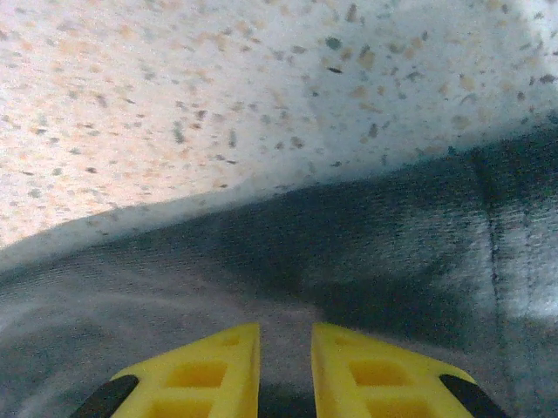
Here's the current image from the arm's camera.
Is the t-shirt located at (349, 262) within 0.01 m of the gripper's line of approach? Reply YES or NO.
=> NO
